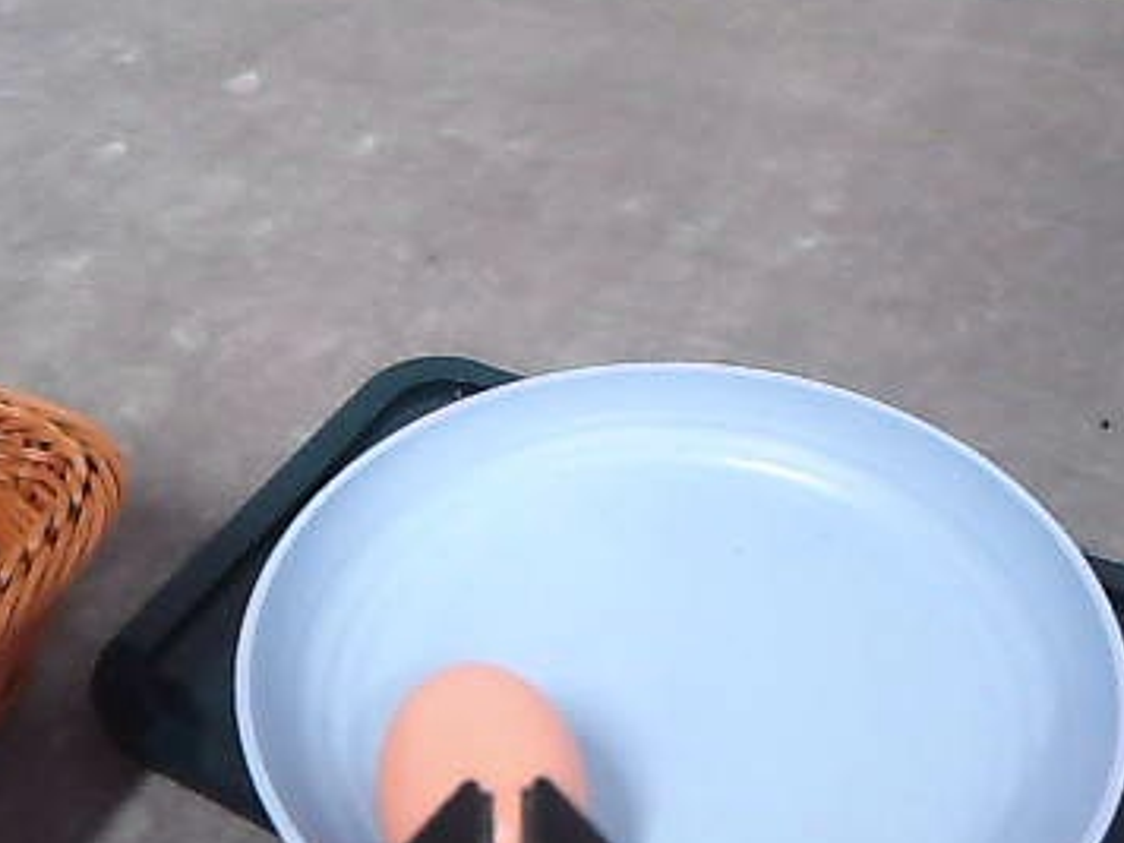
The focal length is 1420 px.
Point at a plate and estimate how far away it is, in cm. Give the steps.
Position in the image: (828, 655)
Edges: (270, 560), (1117, 788)
Size in pixels = √((1117 − 270)² + (788 − 560)²) = 877 px
Real size ≈ 19.4 cm
Distance from the camera = focal length × real size / size in pixels = 1420 × 19.4 / 877 = 31.4 cm
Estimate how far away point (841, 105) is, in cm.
55.9
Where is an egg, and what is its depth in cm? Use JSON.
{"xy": [478, 721], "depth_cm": 29.3}
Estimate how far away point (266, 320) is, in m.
0.477
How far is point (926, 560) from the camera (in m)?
0.360
